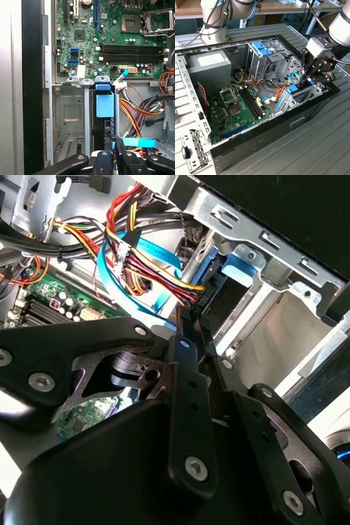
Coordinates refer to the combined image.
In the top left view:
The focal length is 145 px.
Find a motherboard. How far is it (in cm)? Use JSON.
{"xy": [112, 32], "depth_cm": 31.1}
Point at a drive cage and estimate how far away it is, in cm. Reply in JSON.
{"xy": [70, 109], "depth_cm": 31.4}
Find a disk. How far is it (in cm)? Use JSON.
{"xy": [105, 105], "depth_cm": 16.8}
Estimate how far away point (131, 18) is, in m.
0.315
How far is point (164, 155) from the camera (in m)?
0.266
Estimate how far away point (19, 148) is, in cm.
30.6
